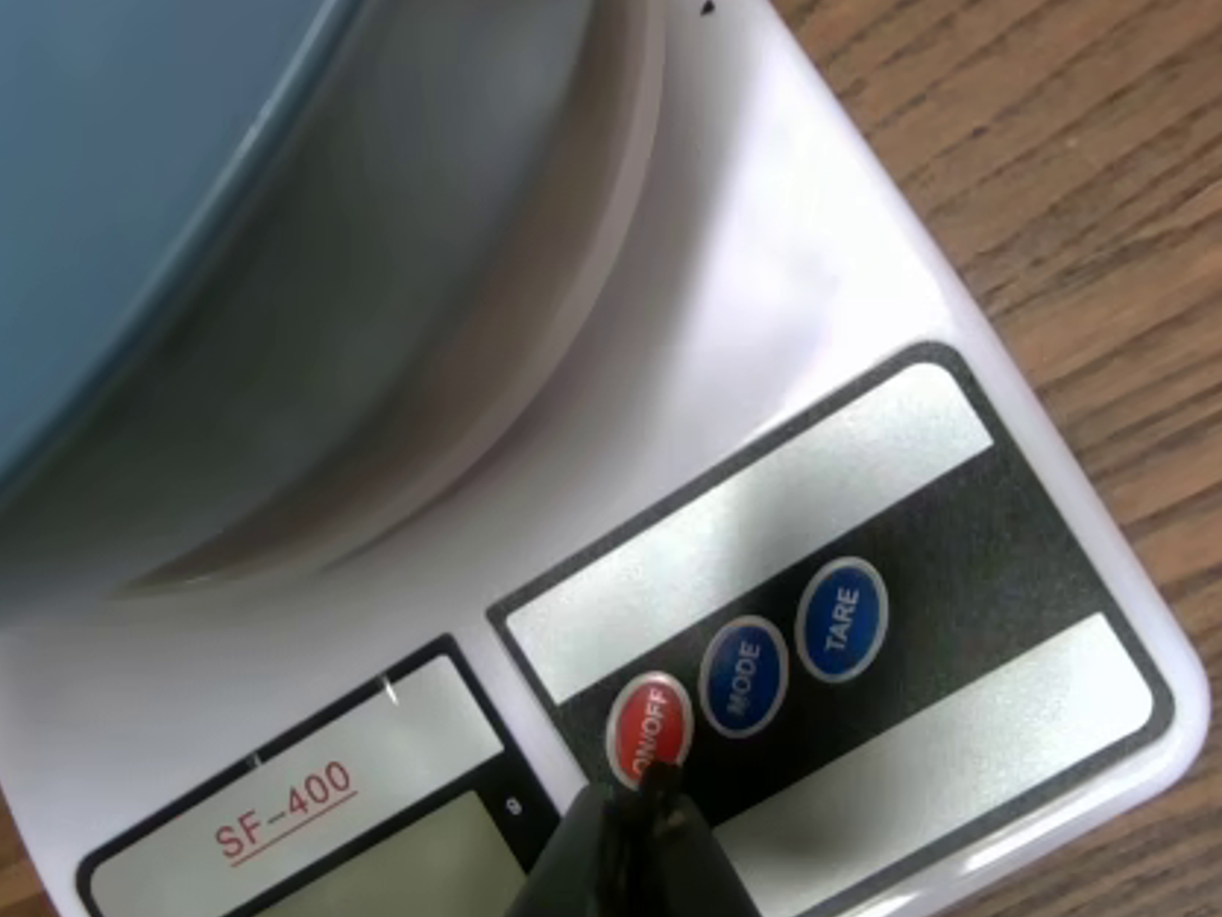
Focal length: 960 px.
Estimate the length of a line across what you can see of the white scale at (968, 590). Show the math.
True size ≈ 15.0 cm
Edges: (59, 912), (983, 318)
Apparent size = √((983 - 59)² + (912 - 318)²) = 1098 px
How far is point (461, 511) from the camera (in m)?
0.125
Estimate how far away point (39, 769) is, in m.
0.137
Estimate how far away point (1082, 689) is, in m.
0.114
